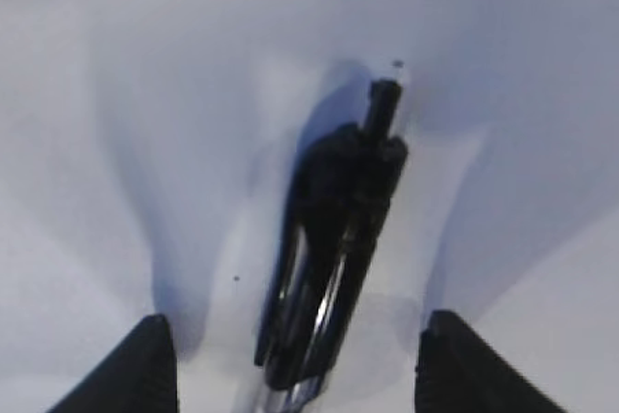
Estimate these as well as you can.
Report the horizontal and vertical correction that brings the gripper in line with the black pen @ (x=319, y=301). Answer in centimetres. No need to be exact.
0 cm to the right / 1 cm up

